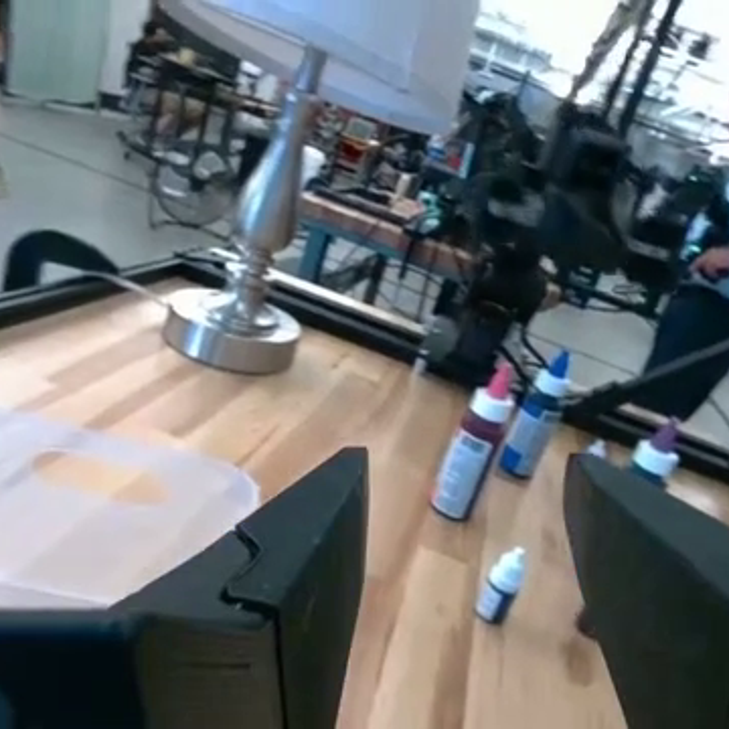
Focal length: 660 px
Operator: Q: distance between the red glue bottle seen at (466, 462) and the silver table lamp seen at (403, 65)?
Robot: 28.5 centimeters
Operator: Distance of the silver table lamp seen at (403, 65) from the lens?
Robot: 46.1 centimeters
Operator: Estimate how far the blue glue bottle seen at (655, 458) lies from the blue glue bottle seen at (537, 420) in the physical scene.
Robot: 12.4 centimeters
